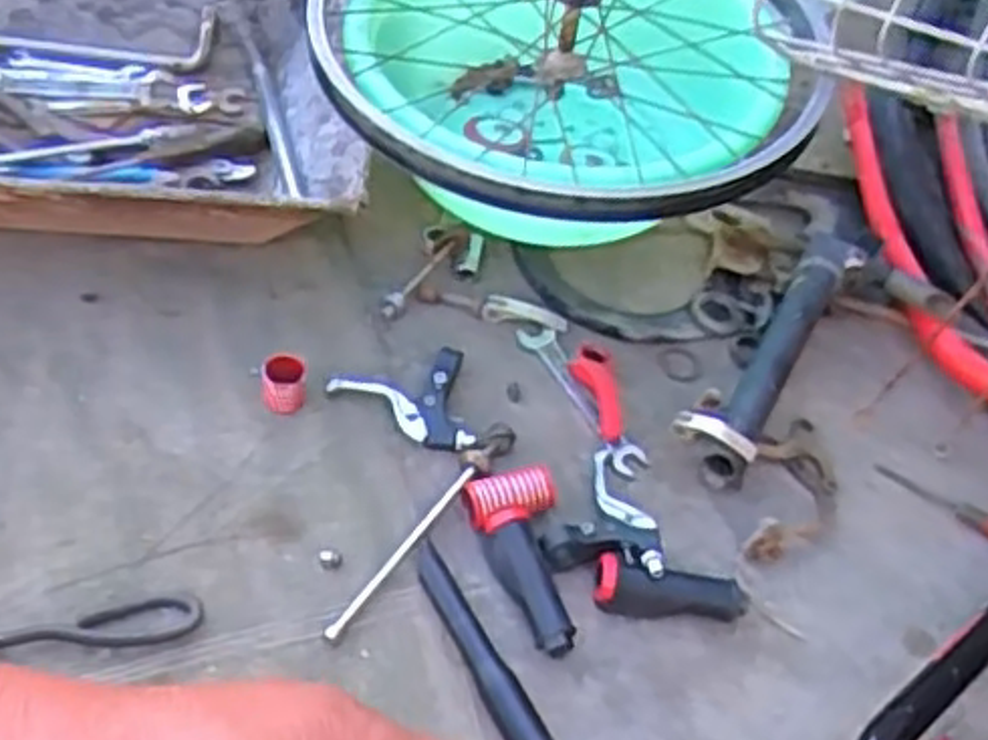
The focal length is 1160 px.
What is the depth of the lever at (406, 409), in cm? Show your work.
Edge pixels: (325, 386), (476, 444)
Physical span ≈ 12.2 cm
Span in the image = sqrt((476 - 325)^2 + (444 - 386)^2) = 162 px
Depth = focal length * physical span / span in the image = 1160 * 12.2 / 162 = 87.4 cm
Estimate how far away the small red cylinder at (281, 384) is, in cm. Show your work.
Edge pixels: (283, 353), (283, 415)
Physical span ≈ 4.7 cm
Span in the image = 415 - 353 = 62 px
Depth = focal length * physical span / span in the image = 1160 * 4.7 / 62 = 87.9 cm
